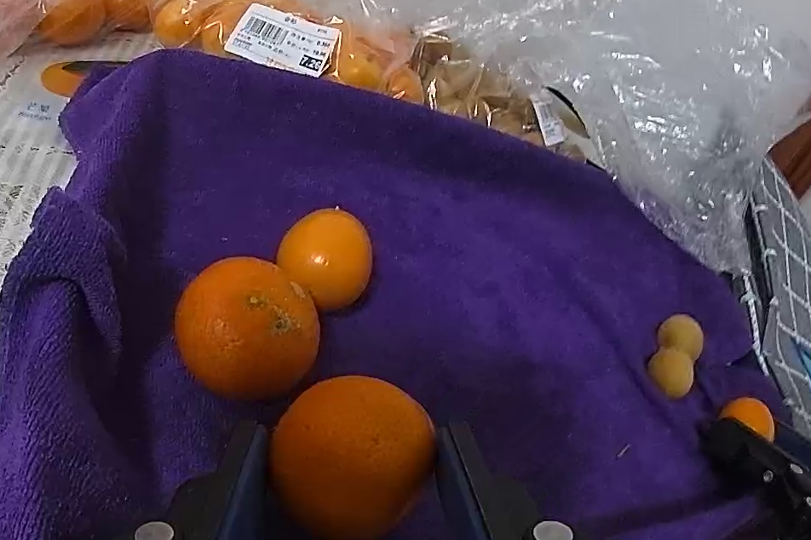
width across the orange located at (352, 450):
36mm
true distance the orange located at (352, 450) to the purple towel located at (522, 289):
154mm
